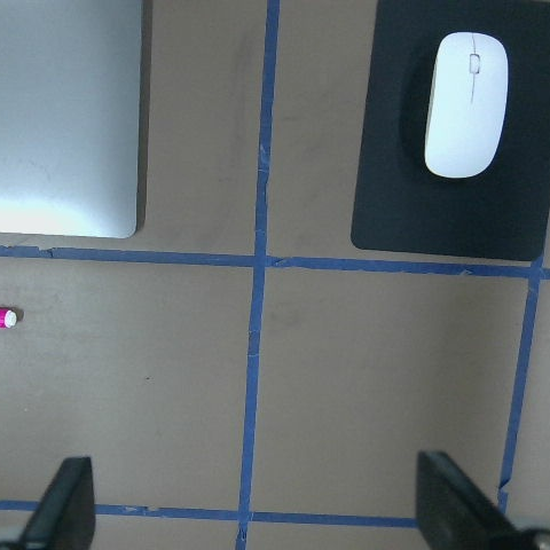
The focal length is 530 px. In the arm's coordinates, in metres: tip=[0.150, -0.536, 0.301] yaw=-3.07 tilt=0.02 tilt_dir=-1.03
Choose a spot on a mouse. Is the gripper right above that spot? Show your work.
Mouse: at (468, 97)
Spot straight below the gripper: (231, 310)
Error right in the image ≈ 0.187 m
Error up in the image ≈ 0.167 m
Image right, in the arm's axes = (cos(yaw), sin(yaw)) = (cos(-3.07), sin(-3.07)) = (-0.997, -0.072)
Image up, in the arm's axes = (-sin(yaw), cos(yaw)) = (0.072, -0.997)
Move = error right × image right + error up × image up = 0.187 × (-0.997, -0.072) + 0.167 × (0.072, -0.997) = (-0.174, -0.180) m
Target = tip + move = (0.150, -0.536) + (-0.174, -0.180) = (-0.024, -0.716) m
Length of the move = √((-0.174)² + (-0.180)²) = 0.250 m
Lined up (within 0.02 m)? 0.250 ≥ 0.02, so no
